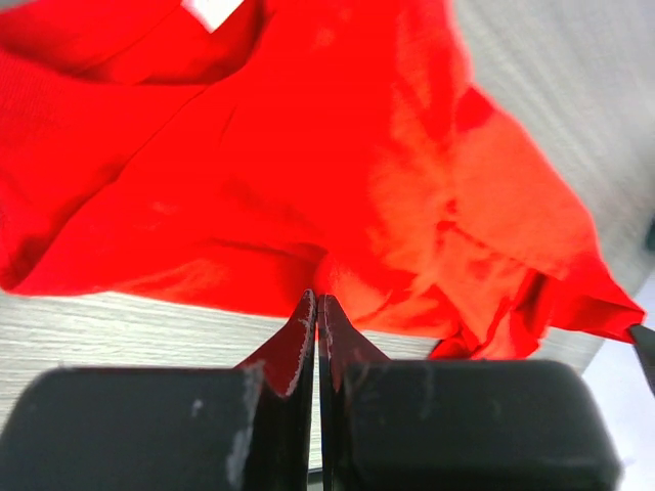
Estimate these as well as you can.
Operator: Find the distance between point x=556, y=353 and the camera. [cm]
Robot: It's roughly 61 centimetres from the lens.
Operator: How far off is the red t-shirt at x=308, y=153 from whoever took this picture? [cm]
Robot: I'd estimate 21 centimetres.
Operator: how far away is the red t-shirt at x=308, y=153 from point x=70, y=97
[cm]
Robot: Somewhere around 11 centimetres.
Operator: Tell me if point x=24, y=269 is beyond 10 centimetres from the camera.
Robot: Yes.
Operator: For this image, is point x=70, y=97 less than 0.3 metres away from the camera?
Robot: Yes.
